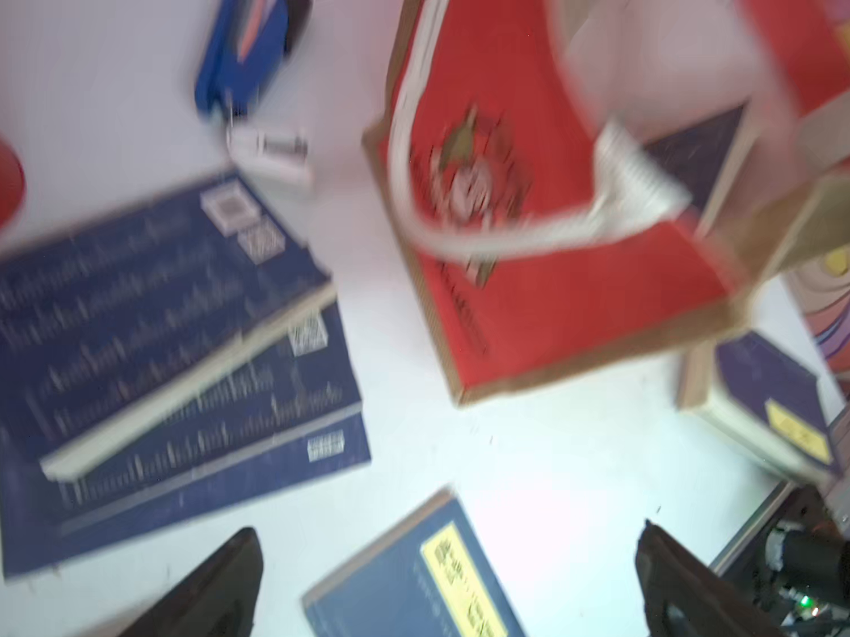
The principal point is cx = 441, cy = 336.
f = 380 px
x, y, z in inches of the blue stapler relative to the camera (x right, y down, z forward)?
Answer: (-6.3, -9.8, 12.9)
Give the vector from the gripper fingertips to the book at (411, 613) in inches, in the camera frame with x right, y down, z forward.
Answer: (-1.0, 5.8, 7.6)
